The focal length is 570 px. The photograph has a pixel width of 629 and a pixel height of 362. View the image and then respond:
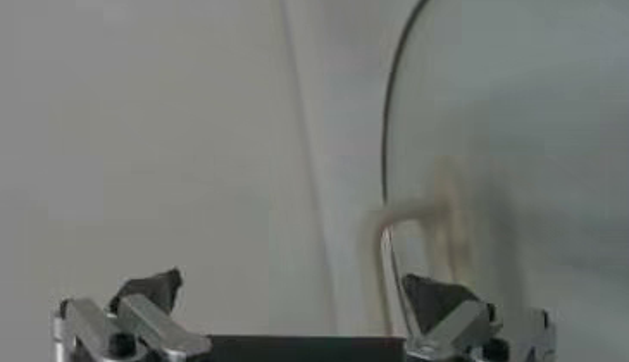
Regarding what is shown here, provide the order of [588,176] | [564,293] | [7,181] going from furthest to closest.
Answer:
[7,181]
[564,293]
[588,176]

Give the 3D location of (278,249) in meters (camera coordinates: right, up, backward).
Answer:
(-0.041, -0.074, -0.625)

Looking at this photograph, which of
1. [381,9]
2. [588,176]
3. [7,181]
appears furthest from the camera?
[7,181]

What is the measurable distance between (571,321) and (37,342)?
52.7cm

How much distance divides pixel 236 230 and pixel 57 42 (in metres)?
0.27

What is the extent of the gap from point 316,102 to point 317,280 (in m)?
0.20

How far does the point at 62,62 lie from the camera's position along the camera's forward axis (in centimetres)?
57.1

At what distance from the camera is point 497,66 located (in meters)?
0.26

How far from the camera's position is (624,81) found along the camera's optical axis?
19.5cm

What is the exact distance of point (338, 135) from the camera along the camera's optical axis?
0.50 metres

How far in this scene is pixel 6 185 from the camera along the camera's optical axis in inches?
22.22

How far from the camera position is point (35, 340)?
0.58 m

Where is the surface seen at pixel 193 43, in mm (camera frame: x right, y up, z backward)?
(-131, 147, -598)

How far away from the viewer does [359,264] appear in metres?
0.52

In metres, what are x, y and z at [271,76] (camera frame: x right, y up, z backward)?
(-0.048, 0.114, -0.615)

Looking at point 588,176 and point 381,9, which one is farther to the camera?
point 381,9

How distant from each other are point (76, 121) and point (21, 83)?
68 millimetres

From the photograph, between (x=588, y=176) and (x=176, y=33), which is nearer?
(x=588, y=176)

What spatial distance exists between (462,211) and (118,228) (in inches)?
15.73

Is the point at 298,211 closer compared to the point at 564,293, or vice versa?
the point at 564,293

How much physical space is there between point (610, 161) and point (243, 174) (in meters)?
0.45

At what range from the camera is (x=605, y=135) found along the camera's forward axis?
0.21 metres

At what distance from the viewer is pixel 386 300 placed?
0.46 m
